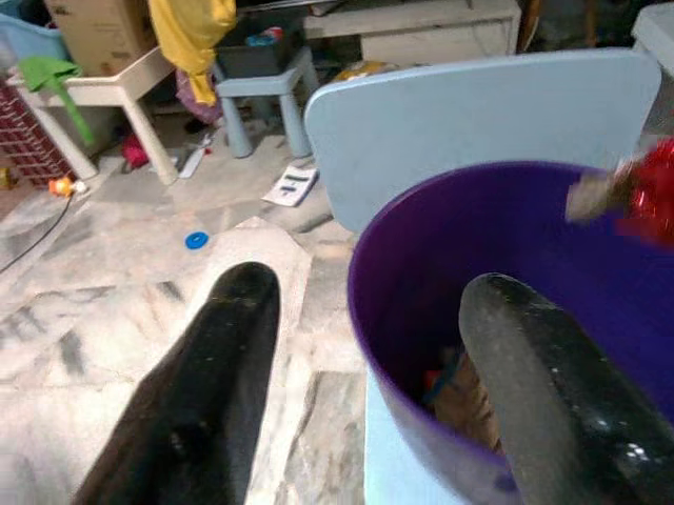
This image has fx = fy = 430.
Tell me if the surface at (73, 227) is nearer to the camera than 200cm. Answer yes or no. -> yes
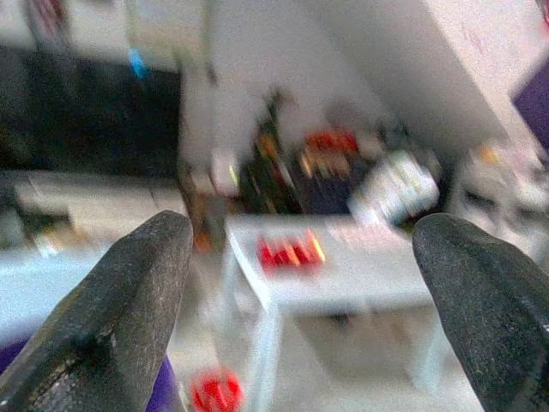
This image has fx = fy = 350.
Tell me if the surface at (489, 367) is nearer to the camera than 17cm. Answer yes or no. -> yes
